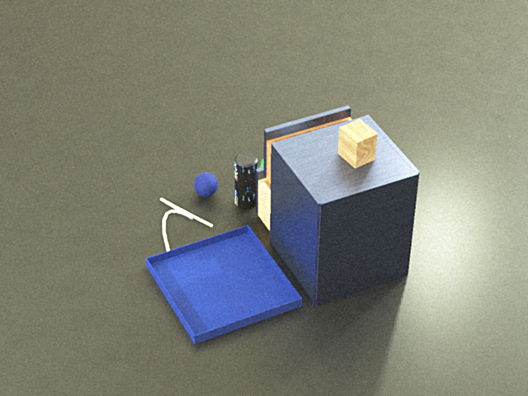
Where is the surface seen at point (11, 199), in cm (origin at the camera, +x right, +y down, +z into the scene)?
(-59.1, 0.3, 302.9)

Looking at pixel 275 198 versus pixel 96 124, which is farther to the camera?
pixel 96 124

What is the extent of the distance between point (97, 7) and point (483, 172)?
1233 millimetres

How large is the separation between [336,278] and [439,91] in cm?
83.0

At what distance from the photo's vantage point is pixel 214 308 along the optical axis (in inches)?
108.63

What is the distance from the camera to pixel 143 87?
11.069 ft

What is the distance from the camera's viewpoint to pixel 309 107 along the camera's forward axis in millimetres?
3311

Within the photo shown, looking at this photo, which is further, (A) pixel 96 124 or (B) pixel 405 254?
(A) pixel 96 124

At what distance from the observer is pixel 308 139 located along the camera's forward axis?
8.989ft

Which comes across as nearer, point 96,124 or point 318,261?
point 318,261

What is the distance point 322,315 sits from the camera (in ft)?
9.02

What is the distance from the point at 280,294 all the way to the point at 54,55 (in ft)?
3.57

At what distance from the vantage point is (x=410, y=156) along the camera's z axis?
3.16m

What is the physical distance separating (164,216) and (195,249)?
0.13 m

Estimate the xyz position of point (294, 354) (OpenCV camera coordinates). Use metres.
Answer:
(0.064, 0.321, 2.664)

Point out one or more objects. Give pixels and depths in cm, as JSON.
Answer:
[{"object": "ball", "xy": [205, 184], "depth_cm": 300.2}]

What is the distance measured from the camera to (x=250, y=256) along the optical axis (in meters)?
2.88

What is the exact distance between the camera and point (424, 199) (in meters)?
3.04
